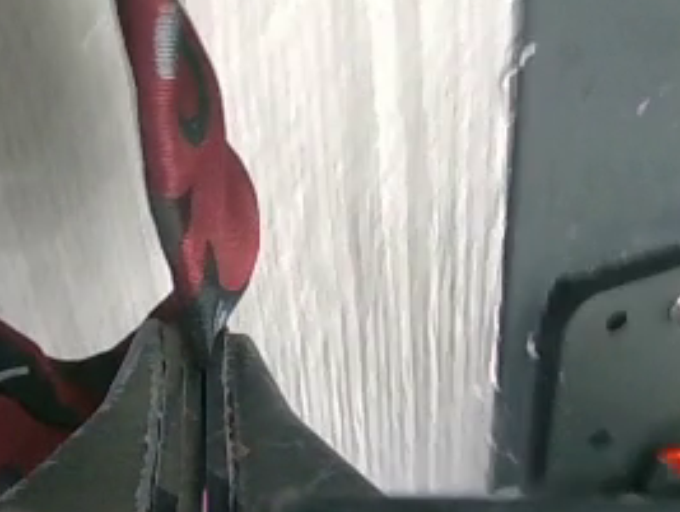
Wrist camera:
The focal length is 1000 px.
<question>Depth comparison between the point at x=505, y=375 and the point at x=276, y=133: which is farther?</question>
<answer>The point at x=505, y=375</answer>
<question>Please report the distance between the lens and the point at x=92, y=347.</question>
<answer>7.8 inches</answer>
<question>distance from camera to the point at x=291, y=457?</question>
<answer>3.7 inches</answer>
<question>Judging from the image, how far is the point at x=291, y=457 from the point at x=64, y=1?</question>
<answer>3.8 inches</answer>
